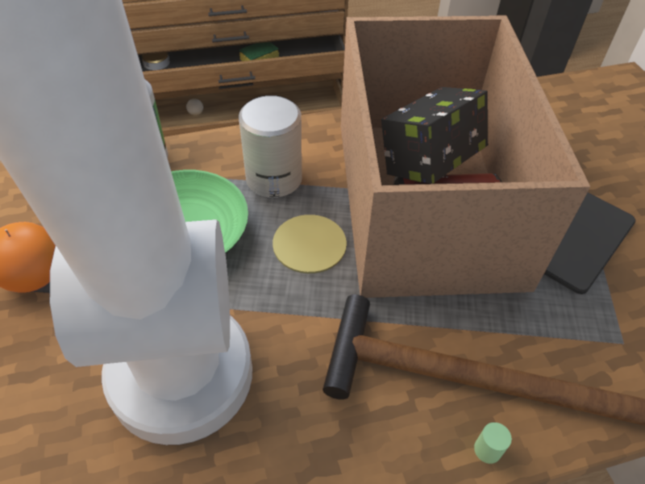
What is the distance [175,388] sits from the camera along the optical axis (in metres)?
0.512

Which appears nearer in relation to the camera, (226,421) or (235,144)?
(226,421)

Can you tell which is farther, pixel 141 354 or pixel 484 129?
pixel 484 129

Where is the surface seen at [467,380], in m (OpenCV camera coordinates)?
(0.143, 0.137, 0.566)

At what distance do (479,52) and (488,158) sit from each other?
0.451ft

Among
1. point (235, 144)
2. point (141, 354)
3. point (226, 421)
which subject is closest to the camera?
point (141, 354)

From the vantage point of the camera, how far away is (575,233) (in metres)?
0.703

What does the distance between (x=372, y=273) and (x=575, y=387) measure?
22.7 centimetres

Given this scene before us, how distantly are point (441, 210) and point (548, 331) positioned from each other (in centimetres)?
20.4

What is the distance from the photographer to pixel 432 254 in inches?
23.28

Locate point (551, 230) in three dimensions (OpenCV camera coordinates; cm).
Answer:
(22.9, -1.2, 57.1)

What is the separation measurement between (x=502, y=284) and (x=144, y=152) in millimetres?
457

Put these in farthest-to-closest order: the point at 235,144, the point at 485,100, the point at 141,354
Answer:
the point at 235,144, the point at 485,100, the point at 141,354

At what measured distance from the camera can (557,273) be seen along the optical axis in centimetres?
66.4

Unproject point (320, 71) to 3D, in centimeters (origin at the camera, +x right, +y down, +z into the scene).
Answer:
(-0.7, -55.6, 186.6)

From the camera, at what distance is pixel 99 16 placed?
239mm

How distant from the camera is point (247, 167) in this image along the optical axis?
71.9cm

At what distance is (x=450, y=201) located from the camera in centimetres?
53.0

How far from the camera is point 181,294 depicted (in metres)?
0.414

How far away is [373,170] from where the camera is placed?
533 millimetres

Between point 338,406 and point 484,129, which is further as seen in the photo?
point 484,129

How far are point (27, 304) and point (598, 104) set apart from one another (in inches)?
33.07

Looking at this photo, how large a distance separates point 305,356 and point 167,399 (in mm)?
146
